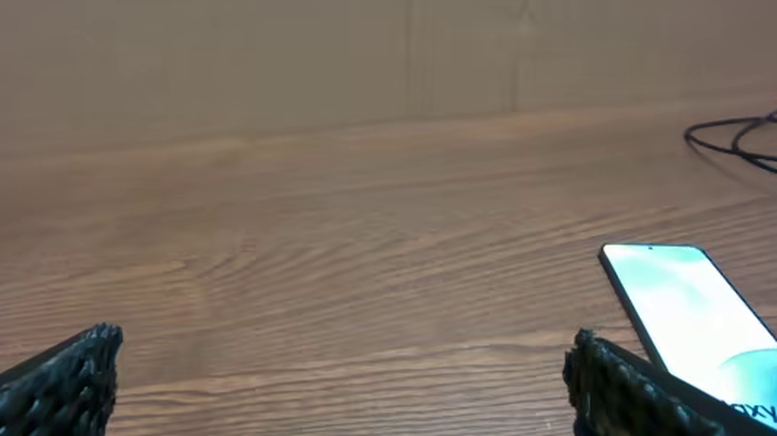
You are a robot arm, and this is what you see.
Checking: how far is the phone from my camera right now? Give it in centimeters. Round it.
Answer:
29 cm
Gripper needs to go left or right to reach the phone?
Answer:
Right
